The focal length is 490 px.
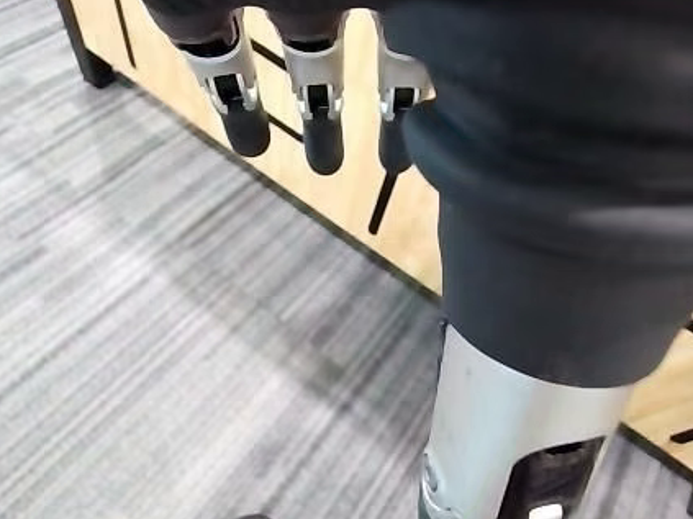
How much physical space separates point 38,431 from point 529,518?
597 mm

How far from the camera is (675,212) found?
5.8cm

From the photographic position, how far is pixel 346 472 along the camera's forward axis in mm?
564

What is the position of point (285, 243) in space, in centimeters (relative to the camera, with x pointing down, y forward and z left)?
(-2.3, 72.7, 8.7)

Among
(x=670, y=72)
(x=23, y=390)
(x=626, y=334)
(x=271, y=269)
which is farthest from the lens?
(x=271, y=269)

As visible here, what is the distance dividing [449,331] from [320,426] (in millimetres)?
538

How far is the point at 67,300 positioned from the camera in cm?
63.5

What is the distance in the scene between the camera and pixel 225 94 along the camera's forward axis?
0.506 feet

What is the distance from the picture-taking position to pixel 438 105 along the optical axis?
7.1 centimetres

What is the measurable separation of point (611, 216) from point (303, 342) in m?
0.605

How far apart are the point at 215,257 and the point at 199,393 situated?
194 mm

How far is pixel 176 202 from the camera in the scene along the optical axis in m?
0.741

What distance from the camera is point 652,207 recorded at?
0.192ft

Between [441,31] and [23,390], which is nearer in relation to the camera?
[441,31]

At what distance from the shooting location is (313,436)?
582 mm

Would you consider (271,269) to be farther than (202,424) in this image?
Yes

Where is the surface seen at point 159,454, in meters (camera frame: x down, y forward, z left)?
(0.215, 0.548, 0.204)

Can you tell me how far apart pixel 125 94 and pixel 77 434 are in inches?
21.66

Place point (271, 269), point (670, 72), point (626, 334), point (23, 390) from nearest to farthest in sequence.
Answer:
point (670, 72) → point (626, 334) → point (23, 390) → point (271, 269)

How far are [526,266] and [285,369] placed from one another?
580 millimetres

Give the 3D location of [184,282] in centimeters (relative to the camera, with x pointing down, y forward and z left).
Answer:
(3.1, 67.1, 21.4)

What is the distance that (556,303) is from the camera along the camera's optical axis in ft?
0.226

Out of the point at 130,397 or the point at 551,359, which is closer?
the point at 551,359
